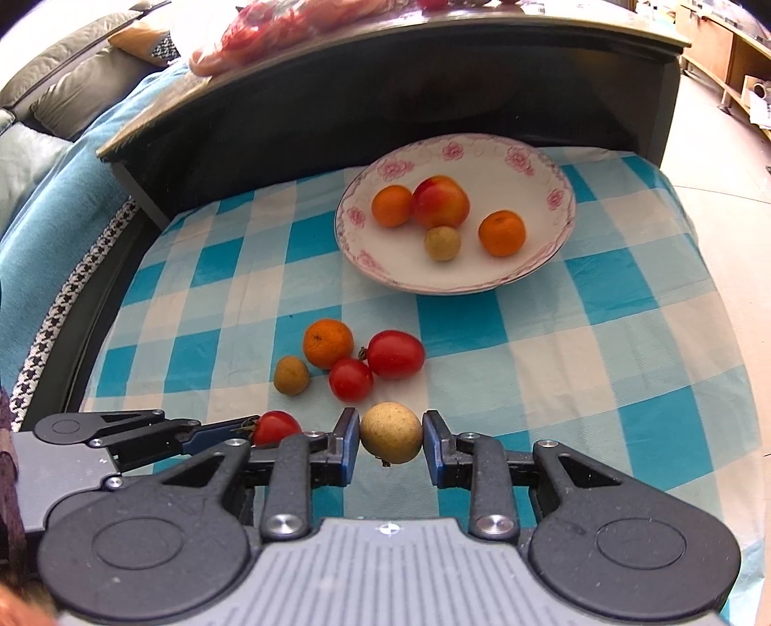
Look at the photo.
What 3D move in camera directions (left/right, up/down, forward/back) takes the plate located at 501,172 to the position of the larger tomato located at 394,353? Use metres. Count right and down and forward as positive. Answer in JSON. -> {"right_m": -0.094, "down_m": 0.151, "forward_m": -0.067}
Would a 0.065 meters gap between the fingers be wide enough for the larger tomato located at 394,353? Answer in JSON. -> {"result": true}
